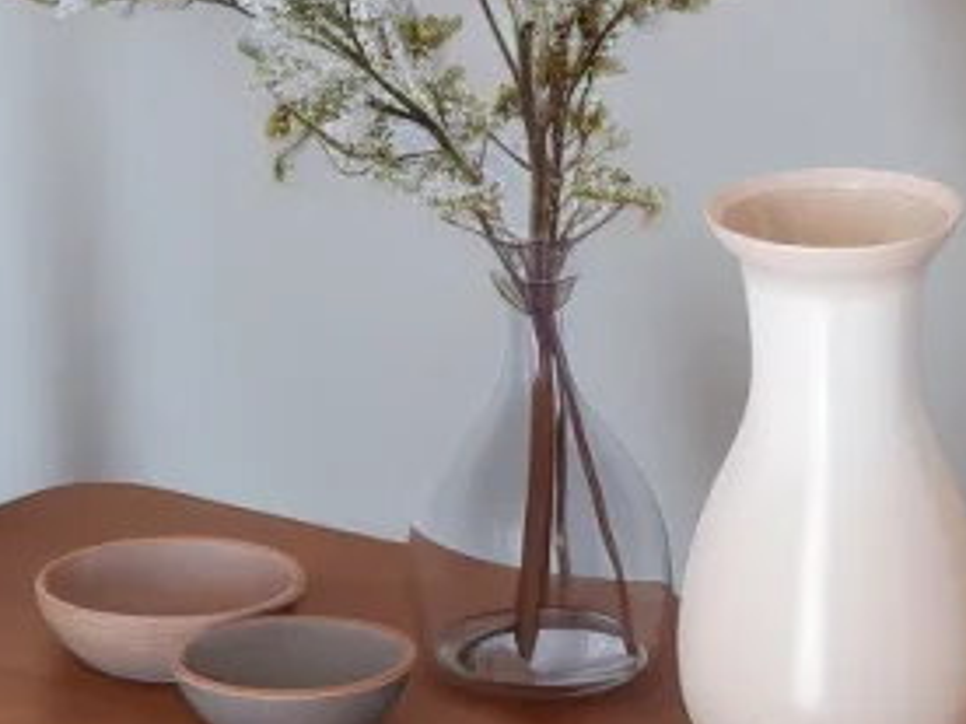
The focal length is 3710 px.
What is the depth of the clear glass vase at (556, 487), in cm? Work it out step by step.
Edge pixels: (530, 266), (593, 696)
Physical size ≈ 23.5 cm
Size in pixels = √((593 − 530)² + (696 − 266)²) = 435 px
Depth = focal length × physical size ÷ size in pixels = 3710 × 23.5 ÷ 435 = 200.4 cm
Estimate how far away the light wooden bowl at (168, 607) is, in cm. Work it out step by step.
Edge pixels: (36, 602), (304, 591)
Physical size ≈ 15.7 cm
Size in pixels = √((304 − 36)² + (602 − 591)²) = 268 px
Depth = focal length × physical size ÷ size in pixels = 3710 × 15.7 ÷ 268 = 217.3 cm
